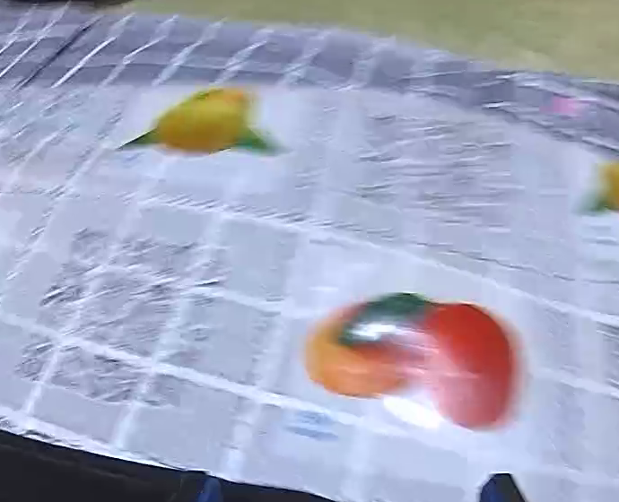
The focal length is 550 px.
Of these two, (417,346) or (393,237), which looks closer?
(417,346)

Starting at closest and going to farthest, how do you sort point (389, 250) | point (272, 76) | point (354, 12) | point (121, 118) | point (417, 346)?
point (417, 346)
point (389, 250)
point (121, 118)
point (272, 76)
point (354, 12)

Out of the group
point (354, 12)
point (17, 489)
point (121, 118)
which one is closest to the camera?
point (17, 489)

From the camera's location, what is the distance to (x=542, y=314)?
0.214m

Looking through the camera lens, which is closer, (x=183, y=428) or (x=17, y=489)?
(x=17, y=489)

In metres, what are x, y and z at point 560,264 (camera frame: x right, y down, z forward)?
(0.113, 0.004, 0.232)

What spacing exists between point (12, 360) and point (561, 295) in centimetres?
23.2

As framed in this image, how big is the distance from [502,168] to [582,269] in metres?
0.074

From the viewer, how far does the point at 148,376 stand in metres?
0.195

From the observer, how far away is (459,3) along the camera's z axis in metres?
0.515

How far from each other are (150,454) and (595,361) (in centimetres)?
17.4

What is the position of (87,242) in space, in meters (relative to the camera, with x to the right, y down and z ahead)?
(-0.102, -0.007, 0.241)

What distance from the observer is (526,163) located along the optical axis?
0.921 feet

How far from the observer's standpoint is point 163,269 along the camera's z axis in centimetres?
22.9

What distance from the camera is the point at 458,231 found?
0.245 meters

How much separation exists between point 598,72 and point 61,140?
0.429 metres

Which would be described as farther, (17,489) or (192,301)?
(192,301)

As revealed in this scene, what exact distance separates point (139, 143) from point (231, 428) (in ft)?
0.567

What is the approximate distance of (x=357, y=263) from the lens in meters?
0.232

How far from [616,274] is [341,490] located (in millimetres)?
162

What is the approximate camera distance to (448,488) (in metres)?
0.165

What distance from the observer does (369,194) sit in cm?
26.1

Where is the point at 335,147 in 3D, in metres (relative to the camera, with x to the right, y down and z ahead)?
(0.013, -0.054, 0.286)
